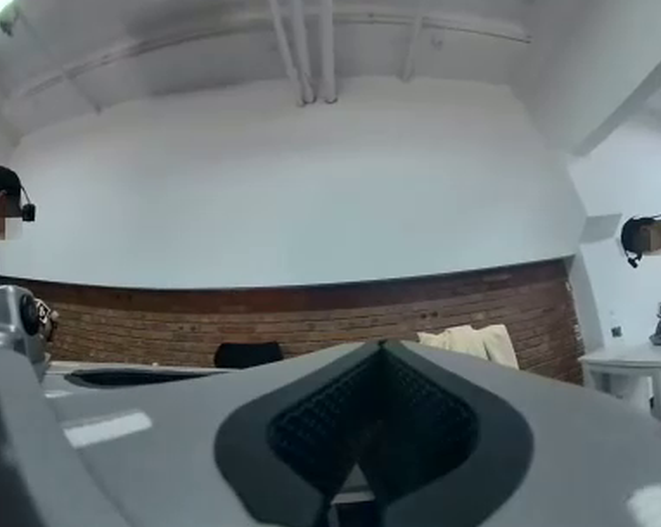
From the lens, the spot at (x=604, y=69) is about 750 millimeters away.
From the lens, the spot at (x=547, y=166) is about 1473 millimeters away.
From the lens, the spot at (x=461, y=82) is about 1707 millimeters away.
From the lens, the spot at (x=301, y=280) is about 1495 millimeters away.
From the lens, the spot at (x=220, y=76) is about 1809 millimeters away.
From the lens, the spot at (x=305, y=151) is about 1663 millimeters away.
